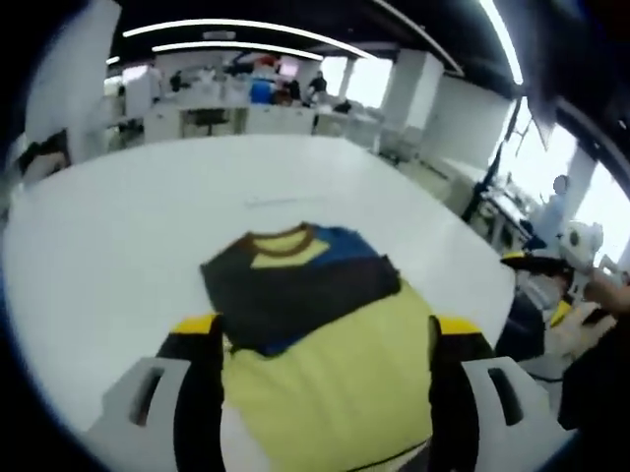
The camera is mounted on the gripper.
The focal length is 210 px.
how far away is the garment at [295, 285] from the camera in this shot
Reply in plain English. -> Estimated at 32 cm.
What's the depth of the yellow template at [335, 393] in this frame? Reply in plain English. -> Approximately 20 cm.
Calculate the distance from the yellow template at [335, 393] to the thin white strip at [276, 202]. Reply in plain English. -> Looks like 42 cm.
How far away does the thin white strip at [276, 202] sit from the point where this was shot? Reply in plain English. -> Depth: 50 cm.
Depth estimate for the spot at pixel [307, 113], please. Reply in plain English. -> That's 221 cm.
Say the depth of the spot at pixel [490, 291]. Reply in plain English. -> That's 42 cm.
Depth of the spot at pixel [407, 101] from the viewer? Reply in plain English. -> Approximately 341 cm.
